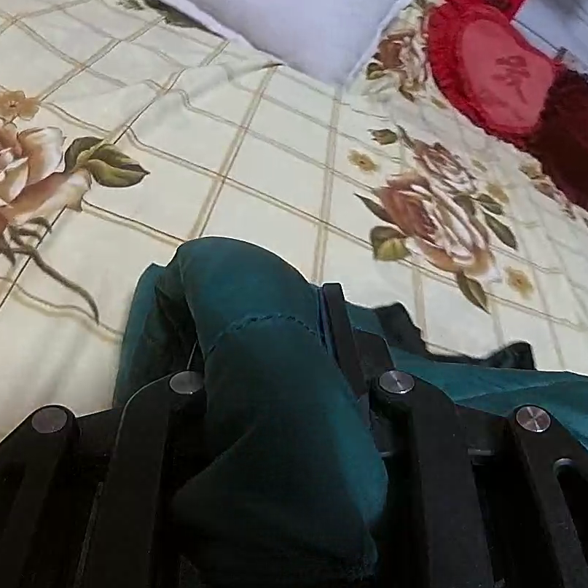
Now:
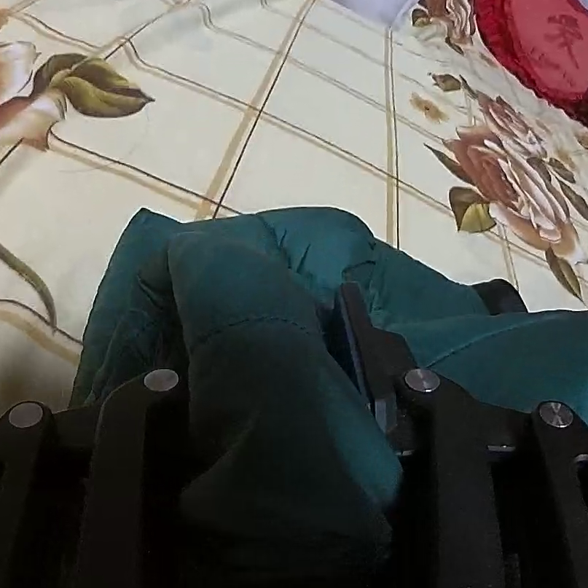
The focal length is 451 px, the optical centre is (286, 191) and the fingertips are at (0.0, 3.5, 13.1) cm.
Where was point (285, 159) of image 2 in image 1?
[242, 213]
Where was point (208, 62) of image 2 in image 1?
[187, 139]
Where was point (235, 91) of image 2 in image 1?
[207, 162]
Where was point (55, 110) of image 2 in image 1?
[84, 183]
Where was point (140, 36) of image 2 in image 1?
[137, 122]
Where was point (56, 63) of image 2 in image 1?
[79, 144]
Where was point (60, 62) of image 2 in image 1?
[81, 144]
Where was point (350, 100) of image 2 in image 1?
[295, 162]
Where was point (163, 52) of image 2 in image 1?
[155, 133]
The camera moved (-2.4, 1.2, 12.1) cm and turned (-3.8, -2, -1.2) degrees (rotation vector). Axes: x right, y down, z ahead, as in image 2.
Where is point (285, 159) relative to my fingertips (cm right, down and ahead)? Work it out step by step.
Same point in image 1: (242, 213)
Lens distortion: small
With the camera's turn undone = (242, 213) rotated by (3.8, 2, 1.2) degrees = (258, 182)
Disparity in x = 258 - 285 = -27 px
Pixels from centre = 258 - 286 = -28 px
Depth = (focal length × move right - pixels from centre × move ahead) / disparity = (451 × (-2.4) - (-28) × 12.1) / (-27) = (-1082.4 - (-338.8)) / (-27) = -743.6 / (-27) = 27.5 cm
Right of the camera = (x - centre x) × depth / focal length = (285 - 286) × 27.5 / 451 = -0.1 cm
Down from the camera = (y - centre y) × depth / focal length = (159 - 191) × 27.5 / 451 = -2.0 cm
Offset = (right, down, depth) - fingertips = (-0.1, -2.0, 27.5) - (0.0, 3.5, 13.1) = (-0.1, -5.5, 14.4) cm
Between the fingers? no
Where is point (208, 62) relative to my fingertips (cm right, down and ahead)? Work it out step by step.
Same point in image 1: (187, 139)
Lens distortion: too large to triangulate
Estimated depth ≈ 31.4 cm
Right of the camera ≈ -5.7 cm
Down from the camera ≈ -9.3 cm
Offset = (right, down, depth) - fingertips = (-5.7, -9.3, 31.4) - (0.0, 3.5, 13.1) = (-5.7, -12.8, 18.3) cm
Between the fingers? no
